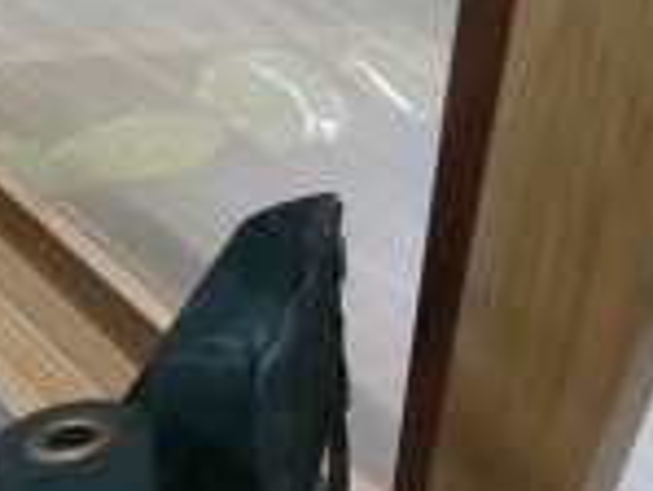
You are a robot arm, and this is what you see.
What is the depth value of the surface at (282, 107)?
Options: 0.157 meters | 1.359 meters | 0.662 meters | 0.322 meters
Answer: 0.322 meters
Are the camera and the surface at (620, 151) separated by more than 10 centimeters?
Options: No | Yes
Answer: No
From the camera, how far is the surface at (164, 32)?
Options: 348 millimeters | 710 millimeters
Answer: 348 millimeters
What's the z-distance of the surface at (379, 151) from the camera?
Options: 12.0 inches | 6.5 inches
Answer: 12.0 inches
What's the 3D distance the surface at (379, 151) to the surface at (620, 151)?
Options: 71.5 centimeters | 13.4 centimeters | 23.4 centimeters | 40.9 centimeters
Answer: 23.4 centimeters
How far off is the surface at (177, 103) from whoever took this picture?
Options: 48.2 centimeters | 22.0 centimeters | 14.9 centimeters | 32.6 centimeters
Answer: 32.6 centimeters
